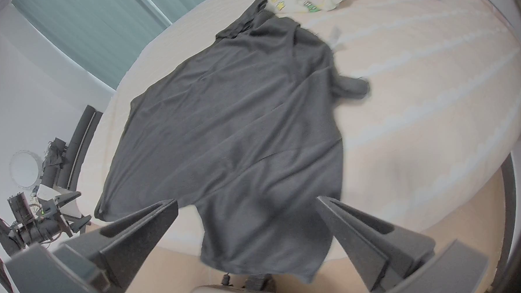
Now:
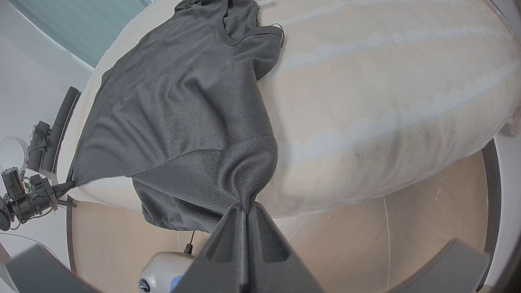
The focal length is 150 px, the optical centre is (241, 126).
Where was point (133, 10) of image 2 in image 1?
[150, 32]
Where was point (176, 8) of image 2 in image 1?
[218, 36]
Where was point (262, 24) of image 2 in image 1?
[342, 73]
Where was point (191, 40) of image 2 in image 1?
[258, 79]
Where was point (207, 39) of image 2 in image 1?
[282, 81]
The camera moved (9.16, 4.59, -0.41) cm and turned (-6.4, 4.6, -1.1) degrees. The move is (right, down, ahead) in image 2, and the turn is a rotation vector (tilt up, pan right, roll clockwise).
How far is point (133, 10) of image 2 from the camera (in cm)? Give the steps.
Same point in image 1: (150, 32)
Lens distortion: too large to triangulate
Estimated depth ≈ 118.0 cm
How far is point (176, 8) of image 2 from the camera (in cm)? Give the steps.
Same point in image 1: (218, 36)
Lens distortion: too large to triangulate
Estimated depth ≈ 32.3 cm
